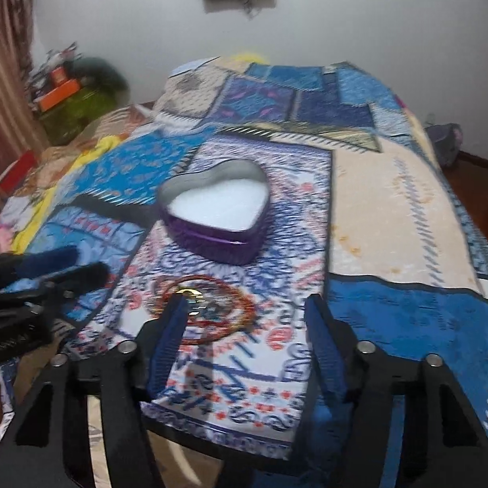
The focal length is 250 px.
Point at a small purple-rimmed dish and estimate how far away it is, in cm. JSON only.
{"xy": [232, 247], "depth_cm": 17.2}
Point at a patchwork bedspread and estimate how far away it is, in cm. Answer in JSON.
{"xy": [371, 227], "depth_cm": 20.8}
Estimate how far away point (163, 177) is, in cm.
27.5
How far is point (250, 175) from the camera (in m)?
0.228
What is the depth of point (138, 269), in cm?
19.7
